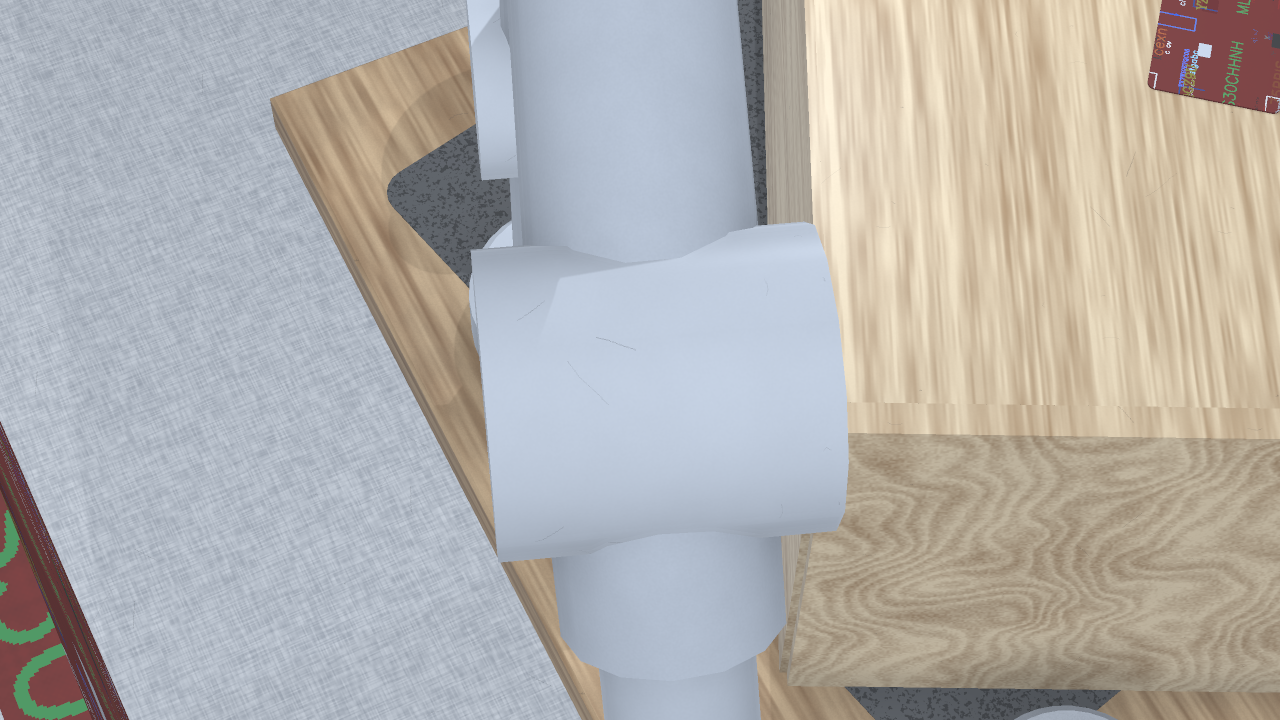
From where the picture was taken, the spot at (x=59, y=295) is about 79.9 inches away.
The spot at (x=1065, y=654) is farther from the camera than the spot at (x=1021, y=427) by 6.3 inches.
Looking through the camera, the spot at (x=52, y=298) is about 79.8 inches away.
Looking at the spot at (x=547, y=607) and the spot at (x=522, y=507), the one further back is the spot at (x=547, y=607).
